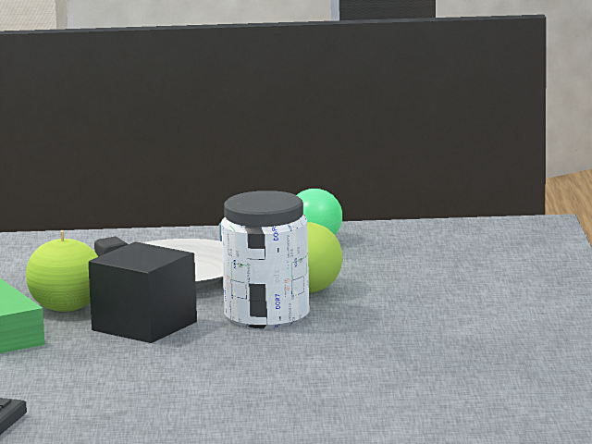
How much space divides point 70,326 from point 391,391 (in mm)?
357

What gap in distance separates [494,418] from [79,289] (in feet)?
1.56

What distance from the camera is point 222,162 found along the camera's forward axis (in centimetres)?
298.0

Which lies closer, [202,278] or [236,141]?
[202,278]

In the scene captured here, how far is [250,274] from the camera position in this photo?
7.536 feet

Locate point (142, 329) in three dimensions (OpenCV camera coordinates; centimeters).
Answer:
(-14.3, 10.1, 228.5)

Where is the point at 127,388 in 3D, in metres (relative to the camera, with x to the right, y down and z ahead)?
(-0.150, 0.148, 2.172)

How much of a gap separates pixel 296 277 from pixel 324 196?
0.832 feet

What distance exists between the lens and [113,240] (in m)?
2.54

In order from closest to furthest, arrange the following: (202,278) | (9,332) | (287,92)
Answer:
(9,332) → (202,278) → (287,92)

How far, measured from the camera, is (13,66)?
2.94m

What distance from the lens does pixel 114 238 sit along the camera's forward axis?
254.7cm

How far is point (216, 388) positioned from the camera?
2.16 m

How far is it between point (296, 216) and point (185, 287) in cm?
12.6

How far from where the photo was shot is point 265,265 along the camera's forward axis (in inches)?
90.23

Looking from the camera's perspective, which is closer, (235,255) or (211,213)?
(235,255)

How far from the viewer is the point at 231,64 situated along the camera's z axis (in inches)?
115.95
